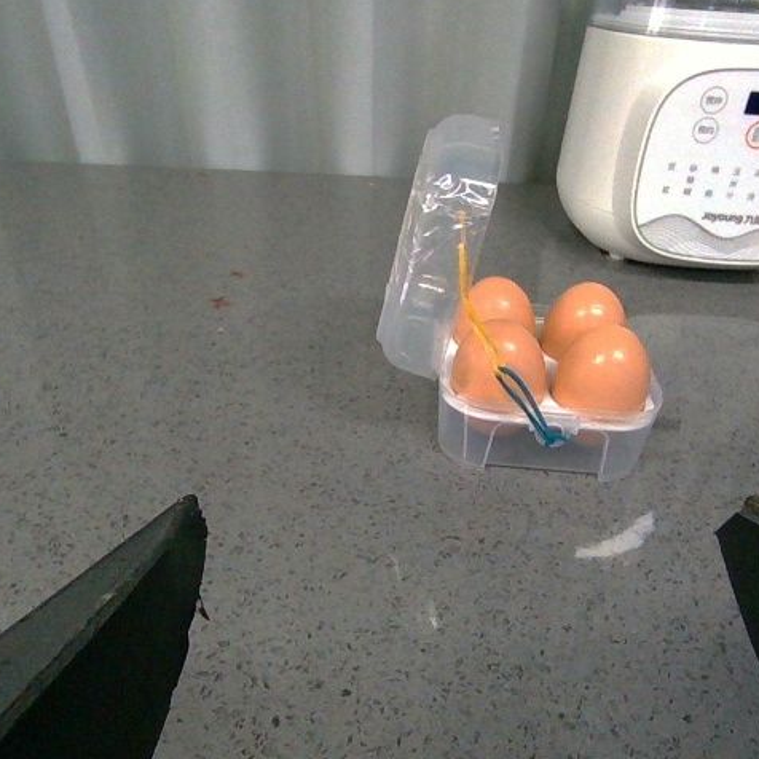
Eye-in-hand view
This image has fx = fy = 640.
For the arm to point straight at the white kitchen appliance, its up/down shift in the gripper's own frame is 1.5 cm up.
The separation between the fingertips and the egg at pixel column 601, row 380 measures 18.0 cm.
Along where the gripper points, the separation between its tips and the white kitchen appliance is 36.9 cm.
With respect to the gripper tips, the lateral displacement of the white kitchen appliance is 19.8 cm to the right.
